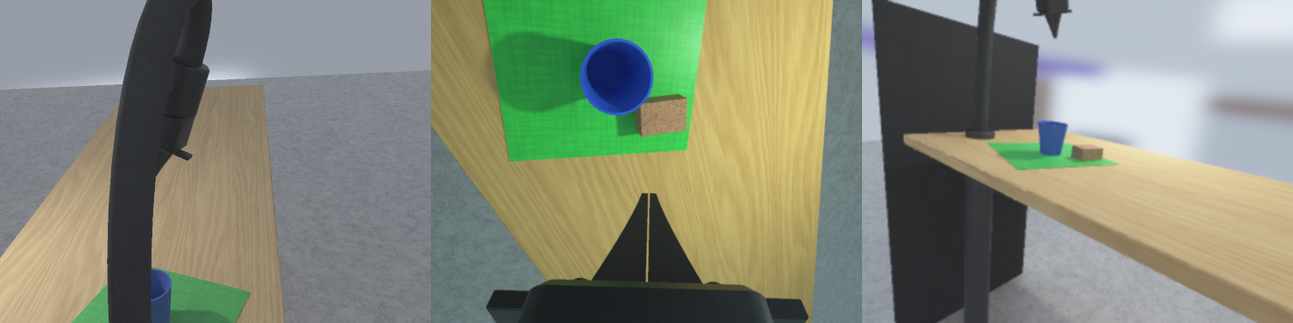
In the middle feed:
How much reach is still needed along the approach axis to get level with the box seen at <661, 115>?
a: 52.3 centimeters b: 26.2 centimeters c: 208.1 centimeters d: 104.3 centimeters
b
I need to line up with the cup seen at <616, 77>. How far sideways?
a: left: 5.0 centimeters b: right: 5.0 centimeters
a
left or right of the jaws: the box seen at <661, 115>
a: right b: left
a
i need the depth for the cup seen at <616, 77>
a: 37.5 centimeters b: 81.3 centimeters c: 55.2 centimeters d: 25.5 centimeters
a
